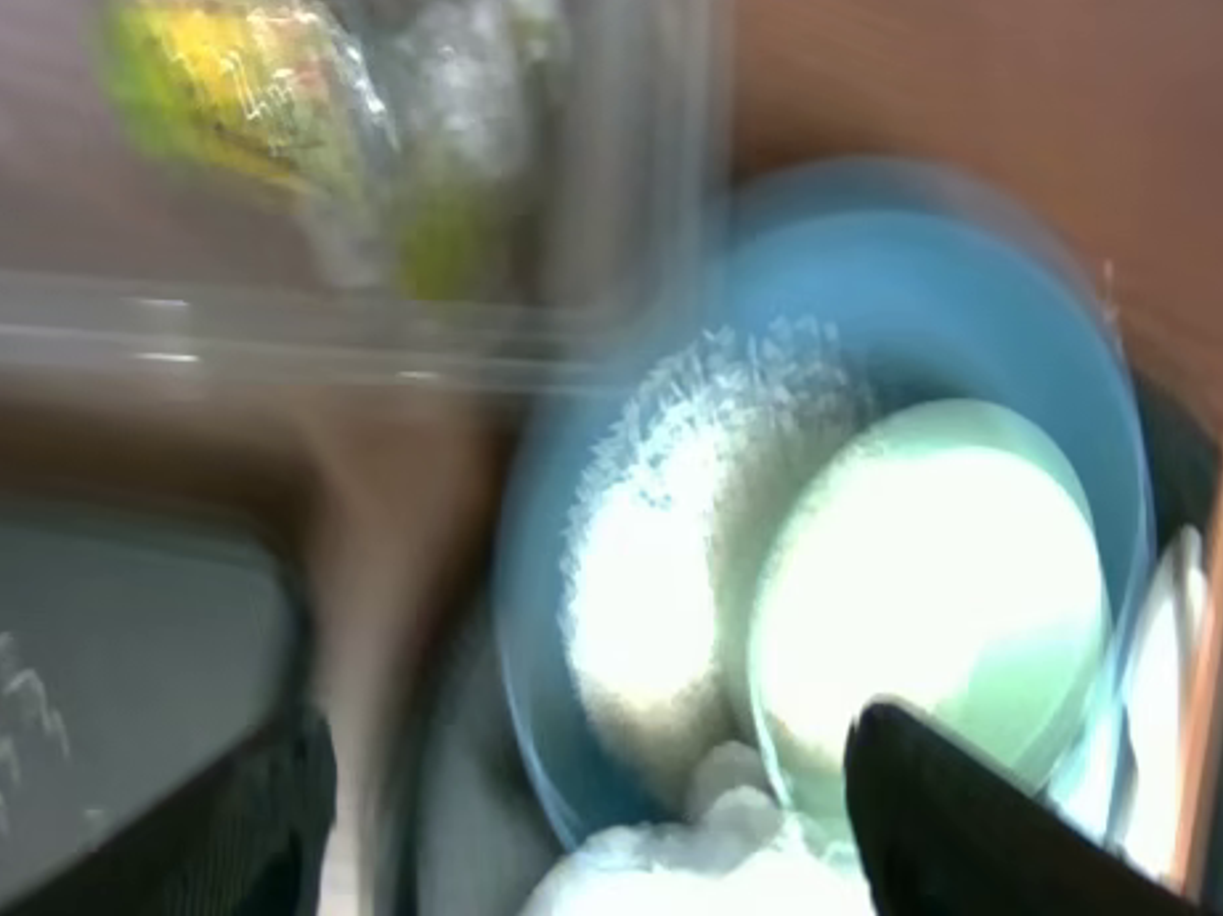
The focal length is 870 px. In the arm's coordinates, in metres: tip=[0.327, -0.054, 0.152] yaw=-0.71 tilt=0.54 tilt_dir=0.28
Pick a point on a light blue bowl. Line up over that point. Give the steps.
Light blue bowl: at (879, 248)
Going straight down, the gripper lands at: (416, 549)
Gap right in the picture ≈ 0.135 m
Gap up in the picture ≈ 0.091 m
Picture right, in the arm's axes = (cos(yaw), sin(yaw)) = (cos(-0.71), sin(-0.71)) = (0.758, -0.652)
Picture up, in the arm's axes = (-sin(yaw), cos(yaw)) = (0.652, 0.758)
Move = gap right × picture right + gap up × picture up = 0.135 × (0.758, -0.652) + 0.091 × (0.652, 0.758) = (0.162, -0.019) m
New position = tip + move = (0.327, -0.054) + (0.162, -0.019) = (0.489, -0.073) m
Length of the move = √(0.162² + (-0.019)²) = 0.163 m
Lined up before the move (within 0.02 m)? 0.163 ≥ 0.02, so no
